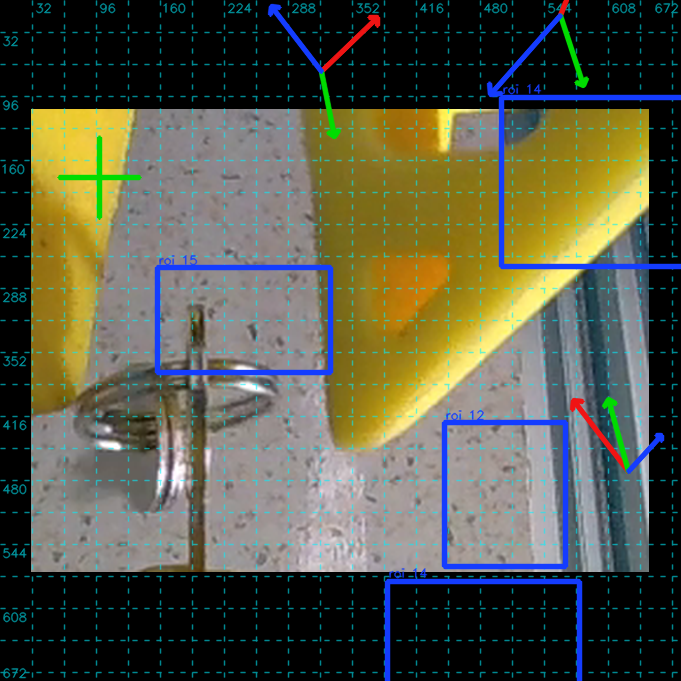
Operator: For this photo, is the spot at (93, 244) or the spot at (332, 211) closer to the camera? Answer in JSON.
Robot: {"estimate": "spot at (332, 211)"}
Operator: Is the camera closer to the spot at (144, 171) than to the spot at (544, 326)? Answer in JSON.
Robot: {"estimate": true}
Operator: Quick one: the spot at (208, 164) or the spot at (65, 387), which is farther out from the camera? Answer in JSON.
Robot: {"estimate": "spot at (208, 164)"}
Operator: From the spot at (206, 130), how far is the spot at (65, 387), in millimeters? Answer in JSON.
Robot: {"estimate_mm": 231}
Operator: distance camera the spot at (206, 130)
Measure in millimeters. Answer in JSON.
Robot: {"estimate_mm": 302}
